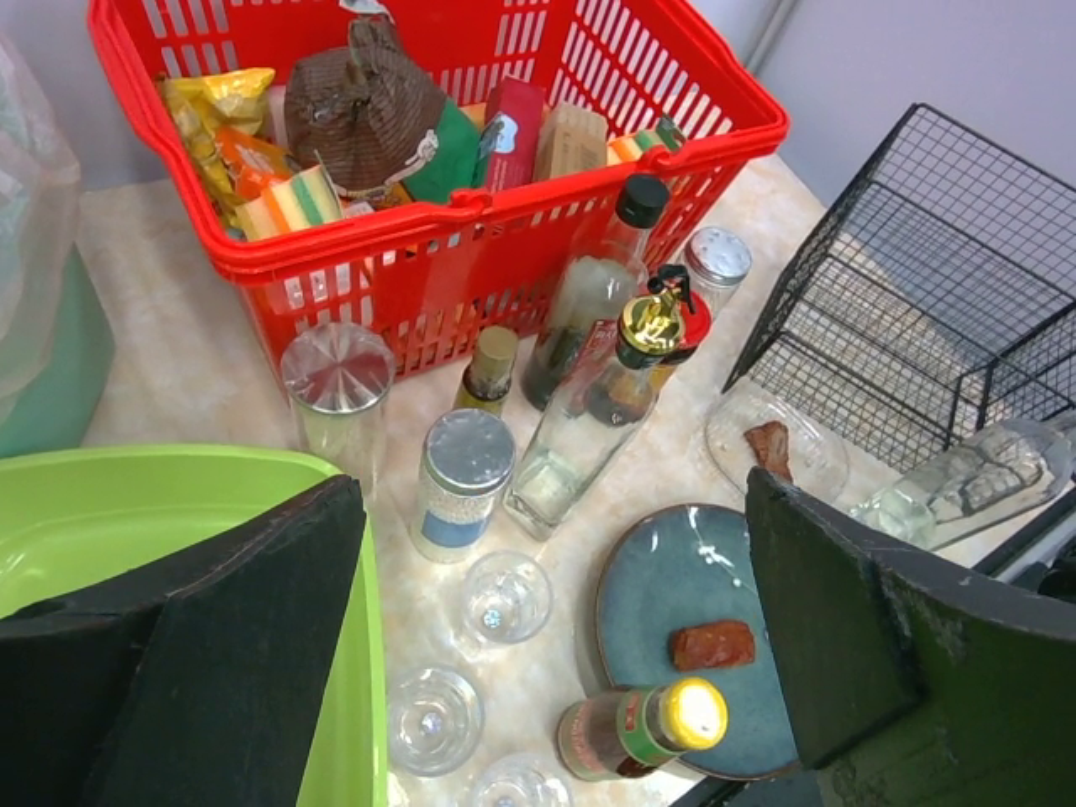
In this photo, with respect to the metal lid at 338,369, does the lime-green tray at 91,513 appear left or right? left
Compared with the gold-collared bottle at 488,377, is the lime-green tray at 91,513 on the right or the left in the picture? left
Would a 110 mm gap between the fingers be wide enough for the metal lid? yes
